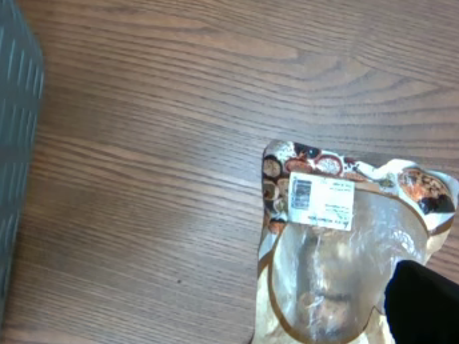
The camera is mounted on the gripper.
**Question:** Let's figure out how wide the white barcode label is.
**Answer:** about 0.049 m

